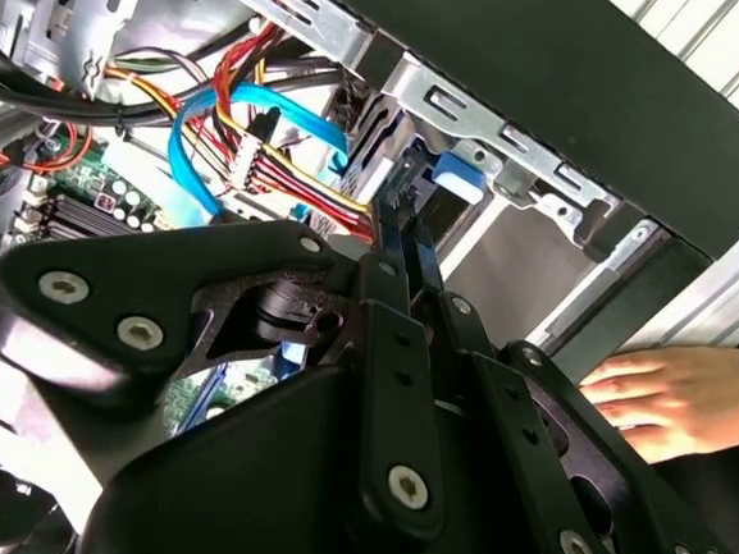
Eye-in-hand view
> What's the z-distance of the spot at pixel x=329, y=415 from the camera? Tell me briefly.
The spot at pixel x=329, y=415 sits about 8.0 cm away.
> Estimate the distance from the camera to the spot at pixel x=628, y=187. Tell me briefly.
The camera is 15.3 cm from the spot at pixel x=628, y=187.
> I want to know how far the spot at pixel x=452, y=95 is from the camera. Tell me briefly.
14.1 cm or so.
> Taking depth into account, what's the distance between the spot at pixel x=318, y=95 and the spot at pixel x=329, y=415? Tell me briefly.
Close to 24.8 cm.
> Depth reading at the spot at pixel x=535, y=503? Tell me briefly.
About 7.2 cm.
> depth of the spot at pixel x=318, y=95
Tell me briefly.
29.2 cm from the camera.
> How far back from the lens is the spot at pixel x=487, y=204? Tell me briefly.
It's 17.6 cm away.
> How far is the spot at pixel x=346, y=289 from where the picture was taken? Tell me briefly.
It's about 11.7 cm away.
